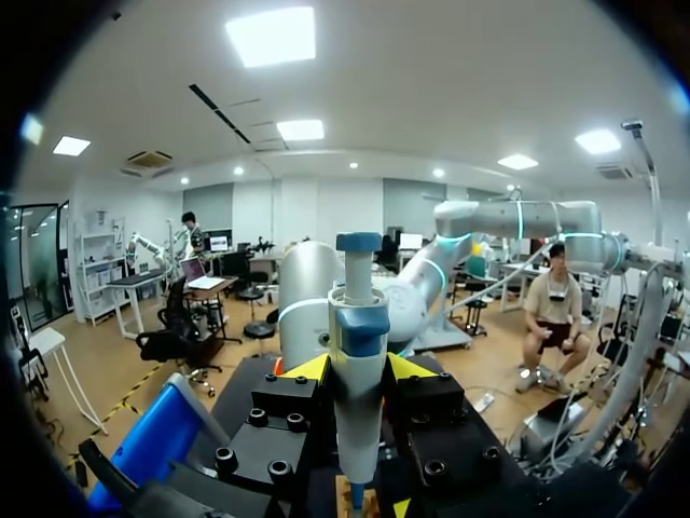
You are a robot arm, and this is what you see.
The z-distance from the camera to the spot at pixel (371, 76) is 4.9 feet.
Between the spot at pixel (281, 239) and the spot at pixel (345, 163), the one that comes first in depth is the spot at pixel (345, 163).
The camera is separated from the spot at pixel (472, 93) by 5.0 feet.
